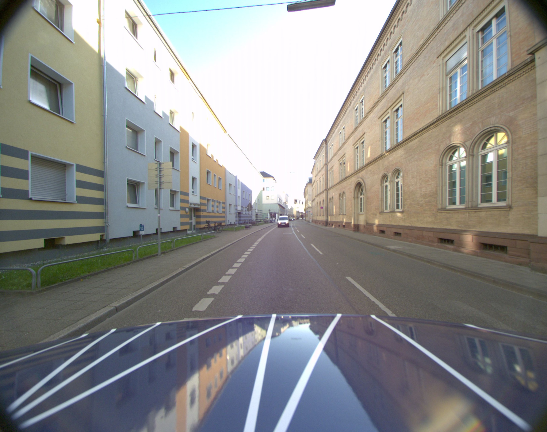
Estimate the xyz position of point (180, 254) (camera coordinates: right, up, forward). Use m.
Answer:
(-4.03, -1.55, 8.22)

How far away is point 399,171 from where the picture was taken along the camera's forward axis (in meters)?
11.9

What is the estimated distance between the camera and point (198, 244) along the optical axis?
10768 millimetres

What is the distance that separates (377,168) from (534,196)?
9640 mm

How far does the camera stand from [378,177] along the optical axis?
14.4 m

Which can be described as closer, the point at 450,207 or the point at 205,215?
the point at 450,207

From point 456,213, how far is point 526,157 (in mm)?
2773

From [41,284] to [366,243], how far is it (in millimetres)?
13226

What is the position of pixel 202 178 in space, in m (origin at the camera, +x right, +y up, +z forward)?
(-6.46, 3.60, 17.26)

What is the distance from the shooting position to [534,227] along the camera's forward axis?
17.7ft

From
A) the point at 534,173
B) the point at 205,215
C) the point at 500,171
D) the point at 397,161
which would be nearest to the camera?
the point at 534,173

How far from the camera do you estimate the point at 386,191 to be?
13.9m

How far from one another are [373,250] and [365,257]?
1993 mm

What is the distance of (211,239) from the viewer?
13.1m

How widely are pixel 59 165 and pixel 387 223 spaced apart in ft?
53.6

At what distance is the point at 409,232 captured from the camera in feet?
35.2

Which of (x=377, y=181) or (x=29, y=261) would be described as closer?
(x=29, y=261)

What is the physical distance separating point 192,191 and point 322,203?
77.7ft

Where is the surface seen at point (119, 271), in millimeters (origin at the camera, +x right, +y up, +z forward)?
(-4446, -1519, 5496)

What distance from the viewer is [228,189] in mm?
25143

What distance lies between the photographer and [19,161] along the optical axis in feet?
17.1

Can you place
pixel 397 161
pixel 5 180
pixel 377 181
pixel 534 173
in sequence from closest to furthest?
pixel 5 180 → pixel 534 173 → pixel 397 161 → pixel 377 181
